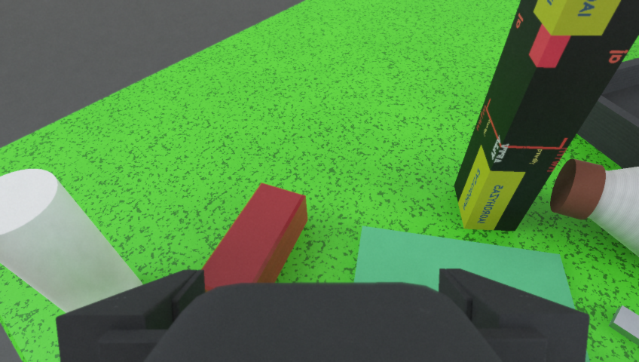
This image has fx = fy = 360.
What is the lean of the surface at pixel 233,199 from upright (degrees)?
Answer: 90 deg
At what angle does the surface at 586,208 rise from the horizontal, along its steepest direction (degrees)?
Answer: 82 deg
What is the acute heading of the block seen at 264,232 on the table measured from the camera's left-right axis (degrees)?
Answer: 68 deg
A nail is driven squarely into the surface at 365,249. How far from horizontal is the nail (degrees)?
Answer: 90 deg
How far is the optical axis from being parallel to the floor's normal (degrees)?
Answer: 43 deg
